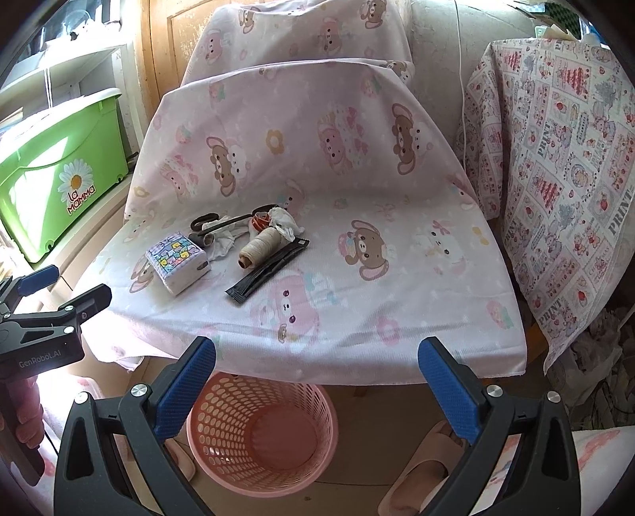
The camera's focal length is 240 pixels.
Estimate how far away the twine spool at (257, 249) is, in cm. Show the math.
Real span: about 5.4 cm
Edge pixels: (240, 265), (279, 232)
Span in pixels = sqrt((279 - 240)^2 + (265 - 232)^2) = 51 px
Distance from the camera = focal length * real span / span in pixels = 240 * 5.4 / 51 = 25.4 cm
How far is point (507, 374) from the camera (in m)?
0.15
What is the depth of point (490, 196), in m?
0.34
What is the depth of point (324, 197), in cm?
34.1
